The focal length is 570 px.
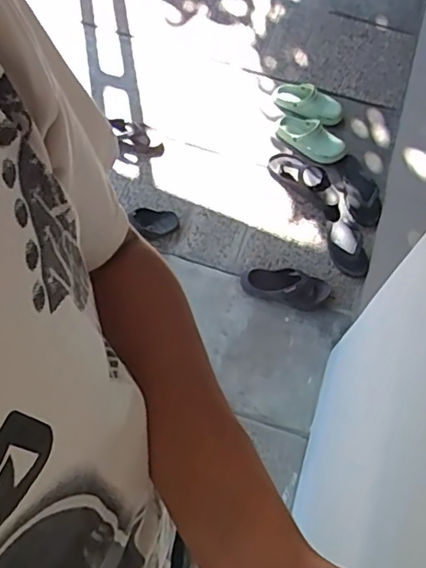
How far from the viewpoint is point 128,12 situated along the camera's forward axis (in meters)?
2.188

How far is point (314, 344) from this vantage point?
165.2cm

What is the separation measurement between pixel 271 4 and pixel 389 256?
117.8cm

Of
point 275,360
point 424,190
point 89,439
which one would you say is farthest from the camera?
point 424,190

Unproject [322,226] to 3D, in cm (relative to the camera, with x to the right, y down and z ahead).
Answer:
(35.3, -18.7, 182.2)

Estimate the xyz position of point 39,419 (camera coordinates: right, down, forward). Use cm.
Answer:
(-6.9, 5.4, 22.7)

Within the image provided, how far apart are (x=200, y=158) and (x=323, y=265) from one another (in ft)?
1.807

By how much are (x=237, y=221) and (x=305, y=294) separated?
33.1 centimetres

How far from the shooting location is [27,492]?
230 millimetres

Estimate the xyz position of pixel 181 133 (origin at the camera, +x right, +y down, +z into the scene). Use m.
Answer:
(-0.106, -0.510, 1.908)

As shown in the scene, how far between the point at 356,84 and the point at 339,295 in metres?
0.880

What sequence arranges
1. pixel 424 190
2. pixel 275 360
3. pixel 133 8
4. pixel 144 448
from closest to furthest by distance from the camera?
pixel 144 448 < pixel 275 360 < pixel 424 190 < pixel 133 8

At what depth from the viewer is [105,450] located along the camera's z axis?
0.981 feet

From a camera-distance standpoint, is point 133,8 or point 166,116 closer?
point 166,116

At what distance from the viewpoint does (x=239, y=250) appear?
178.2 centimetres

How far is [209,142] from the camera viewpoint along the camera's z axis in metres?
1.916

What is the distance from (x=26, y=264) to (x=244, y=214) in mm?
1667

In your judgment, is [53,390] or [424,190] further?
[424,190]

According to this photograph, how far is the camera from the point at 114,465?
0.312 meters

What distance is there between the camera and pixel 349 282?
1.755 metres

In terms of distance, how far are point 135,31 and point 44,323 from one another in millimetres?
2151

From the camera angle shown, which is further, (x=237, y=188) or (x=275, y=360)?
(x=237, y=188)

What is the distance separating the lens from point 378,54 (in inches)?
85.36
